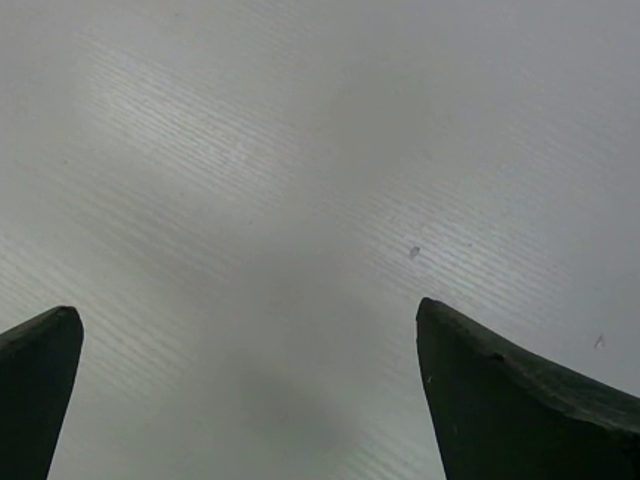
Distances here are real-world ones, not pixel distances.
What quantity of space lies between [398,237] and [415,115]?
5.8 cm

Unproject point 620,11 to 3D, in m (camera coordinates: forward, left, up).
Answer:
(0.278, -0.137, 0.105)

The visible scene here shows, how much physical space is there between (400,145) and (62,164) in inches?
6.61

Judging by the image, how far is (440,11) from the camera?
0.922 feet

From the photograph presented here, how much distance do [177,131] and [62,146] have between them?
61mm

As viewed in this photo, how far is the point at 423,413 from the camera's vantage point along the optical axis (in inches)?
10.76

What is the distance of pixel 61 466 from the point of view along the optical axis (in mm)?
279

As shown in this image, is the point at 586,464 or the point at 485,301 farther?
the point at 485,301

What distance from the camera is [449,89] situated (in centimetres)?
27.9

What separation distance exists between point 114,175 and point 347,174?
0.378ft

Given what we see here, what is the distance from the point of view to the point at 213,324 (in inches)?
10.96

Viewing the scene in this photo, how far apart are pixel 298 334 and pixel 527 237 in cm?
11.4

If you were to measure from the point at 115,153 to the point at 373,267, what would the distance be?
139mm

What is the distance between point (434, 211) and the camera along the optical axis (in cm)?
27.7

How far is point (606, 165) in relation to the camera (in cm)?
27.5

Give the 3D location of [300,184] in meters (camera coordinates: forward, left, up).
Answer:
(0.280, 0.010, 0.026)

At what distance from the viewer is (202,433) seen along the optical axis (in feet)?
0.907

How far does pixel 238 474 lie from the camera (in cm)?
27.5

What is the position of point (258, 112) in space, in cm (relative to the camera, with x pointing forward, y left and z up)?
(28.2, 3.0, 6.2)

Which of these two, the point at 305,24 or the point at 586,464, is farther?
the point at 305,24
